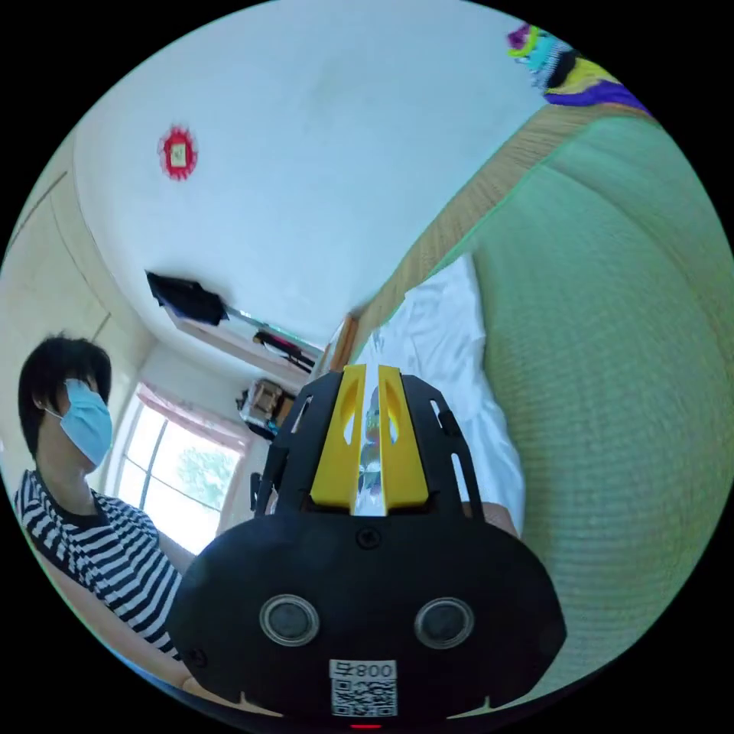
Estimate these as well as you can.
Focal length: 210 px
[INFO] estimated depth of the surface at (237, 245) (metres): 0.85
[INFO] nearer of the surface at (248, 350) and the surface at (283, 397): surface at (248, 350)
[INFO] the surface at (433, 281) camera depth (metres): 0.43
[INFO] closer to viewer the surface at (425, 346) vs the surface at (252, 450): surface at (425, 346)
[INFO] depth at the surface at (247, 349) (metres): 2.16
